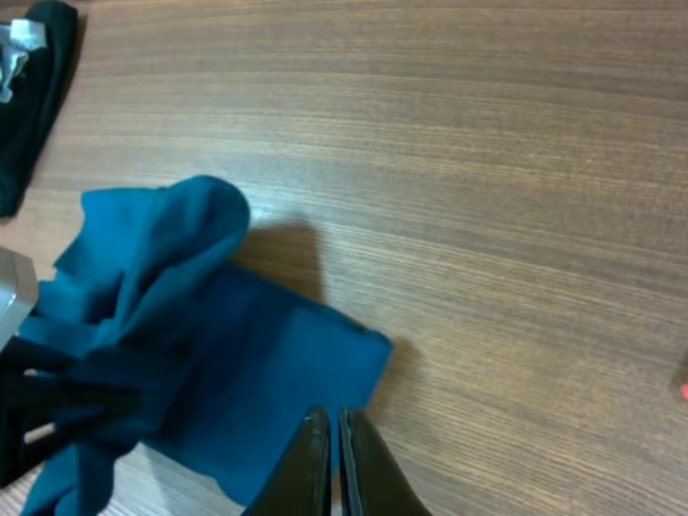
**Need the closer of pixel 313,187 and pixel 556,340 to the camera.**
pixel 556,340

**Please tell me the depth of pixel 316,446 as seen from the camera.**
7.2 cm

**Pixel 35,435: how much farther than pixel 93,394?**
4.7 cm

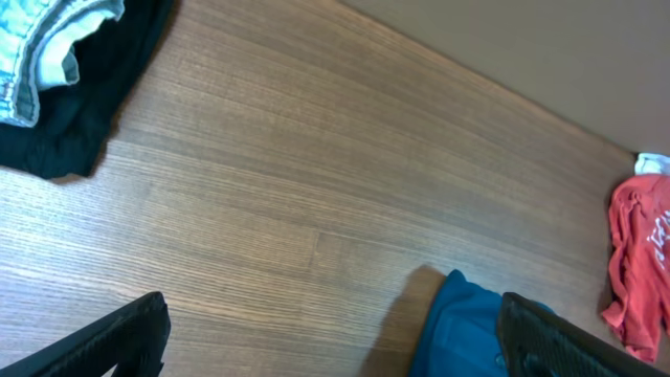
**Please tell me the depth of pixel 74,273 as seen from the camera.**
27.1 cm

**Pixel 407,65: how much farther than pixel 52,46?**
20.9 cm

